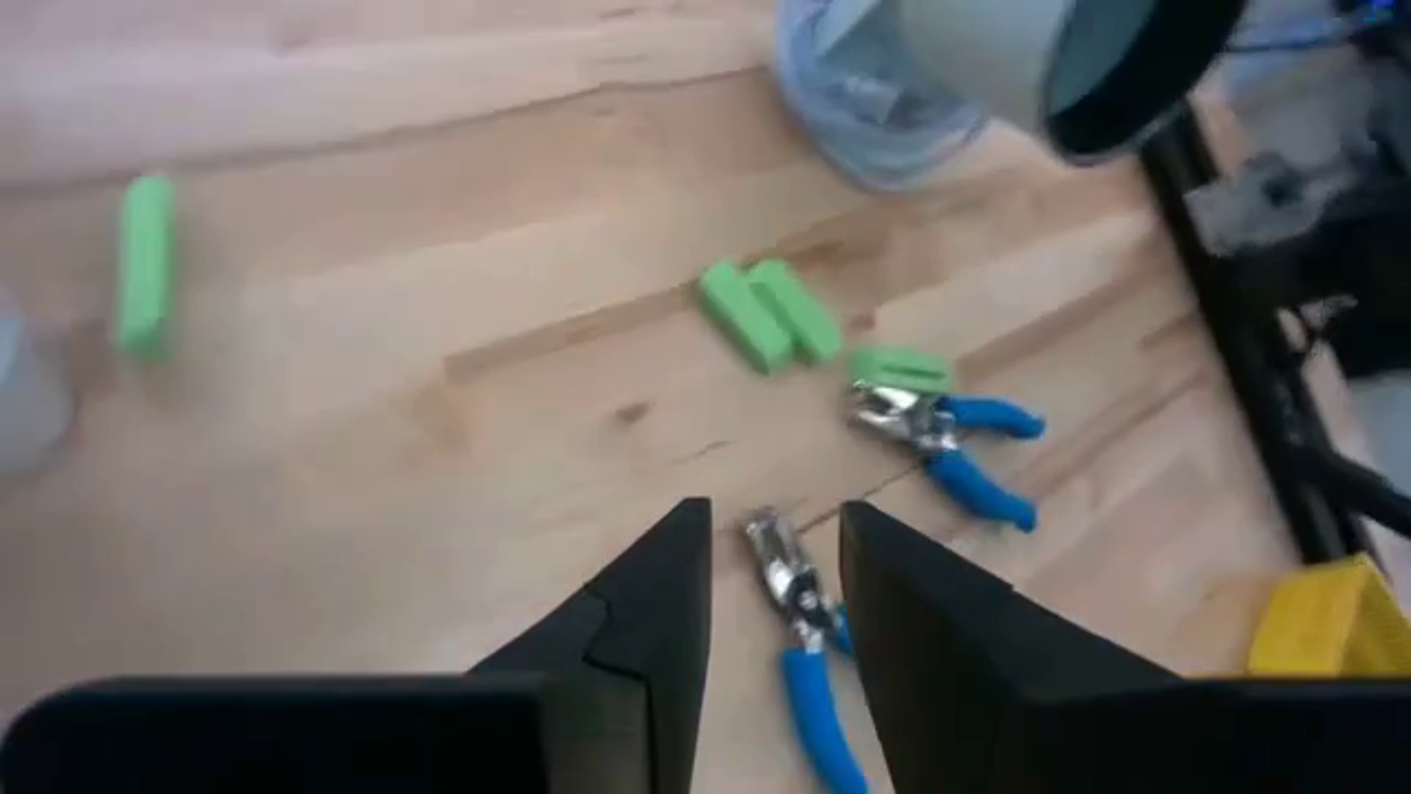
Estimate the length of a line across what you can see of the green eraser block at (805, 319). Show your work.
Actual size ≈ 5.8 cm
Edges: (763, 263), (833, 356)
Apparent size = √((833 − 763)² + (356 − 263)²) = 116 px
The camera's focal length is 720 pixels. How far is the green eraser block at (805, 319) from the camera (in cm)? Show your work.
Depth = focal length × actual size / apparent size = 720 × 5.8 / 116 = 36.0 cm
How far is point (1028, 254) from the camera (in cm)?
46.5
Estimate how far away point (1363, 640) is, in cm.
51.6
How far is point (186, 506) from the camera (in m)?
0.230
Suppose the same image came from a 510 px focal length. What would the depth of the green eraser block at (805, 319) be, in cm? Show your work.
Depth = focal length × actual size / apparent size = 510 × 5.8 / 116 = 25.5 cm
